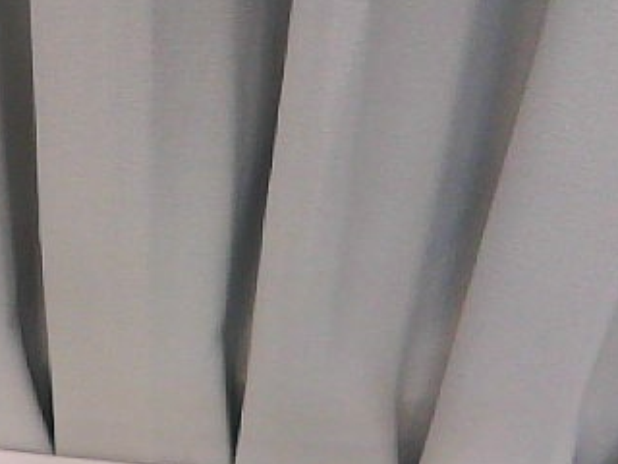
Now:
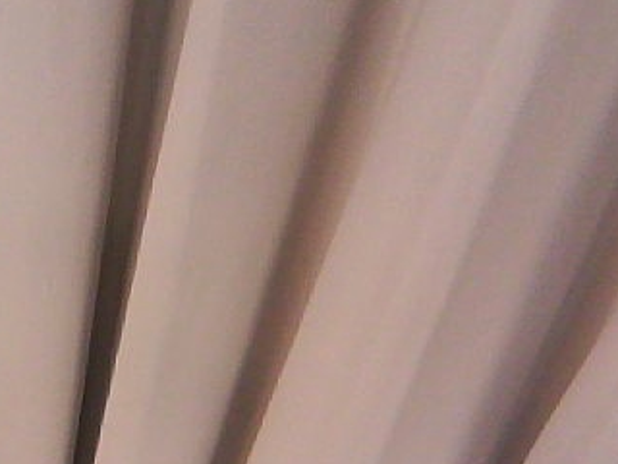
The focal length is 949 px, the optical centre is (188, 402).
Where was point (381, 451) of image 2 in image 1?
[151, 60]
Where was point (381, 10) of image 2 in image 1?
out of view
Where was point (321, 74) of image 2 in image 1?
out of view
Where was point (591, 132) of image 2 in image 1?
out of view
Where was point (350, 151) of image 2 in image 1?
out of view
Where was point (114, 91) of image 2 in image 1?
out of view
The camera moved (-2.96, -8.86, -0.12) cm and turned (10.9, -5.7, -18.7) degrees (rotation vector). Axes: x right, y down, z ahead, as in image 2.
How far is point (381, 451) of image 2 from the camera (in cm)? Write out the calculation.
Match in image 1: (151, 60)
Lens distortion: small
Without the rotation = (151, 60) rotated by (-10.9, 5.7, 18.7) degrees = (322, 270)
Disparity in y = 270 − 451 = -181 px
Pixels from centre = 270 − 402 = -132 px
Depth = (focal length × move down − pixels from centre × move ahead) ÷ disparity = (949 × (-8.86) − (-132) × (-0.12)) ÷ (-181) = (-8408.14 − 15.84) ÷ (-181) = -8423.98 ÷ (-181) = 46.5 cm
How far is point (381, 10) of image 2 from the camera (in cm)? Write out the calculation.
Match in image 1: out of view, so can't triangulate
Depth by eye ≈ 45.1 cm
